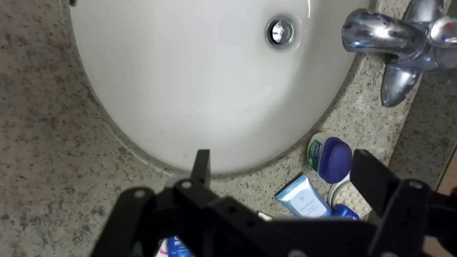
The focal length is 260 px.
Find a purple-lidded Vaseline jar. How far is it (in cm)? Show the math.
Location: (329, 159)
Edges: (317, 173), (341, 140)
Size in the image = √((341 − 317)² + (173 − 140)²) = 41 px
Actual size ≈ 5.1 cm
Distance = focal length × actual size ÷ size in the image = 260 × 5.1 ÷ 41 = 32.3 cm
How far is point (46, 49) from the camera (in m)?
0.257
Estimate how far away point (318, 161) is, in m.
0.324
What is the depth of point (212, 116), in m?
0.326
